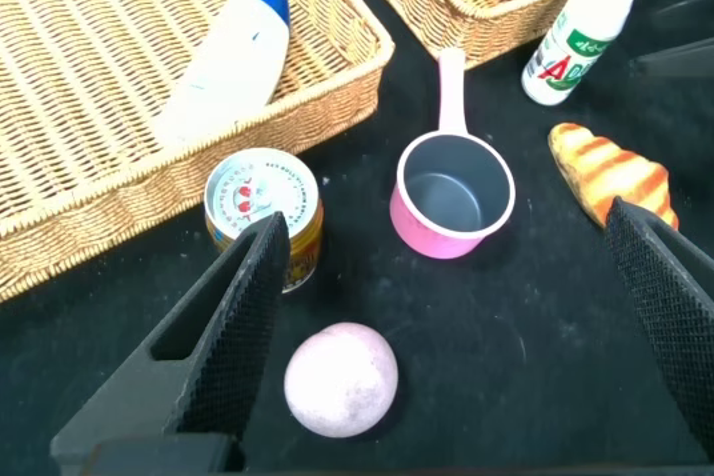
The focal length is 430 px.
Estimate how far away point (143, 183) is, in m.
0.257
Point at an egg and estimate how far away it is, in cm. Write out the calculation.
Location: (343, 367)
Edge pixels: (300, 422), (383, 339)
Size in the image = √((383 - 300)² + (422 - 339)²) = 117 px
Actual size ≈ 6.6 cm
Depth = focal length × actual size / size in the image = 430 × 6.6 / 117 = 24.3 cm
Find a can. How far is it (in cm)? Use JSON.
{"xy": [263, 183], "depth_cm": 24.1}
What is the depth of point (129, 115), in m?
0.319
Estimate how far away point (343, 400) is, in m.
0.244
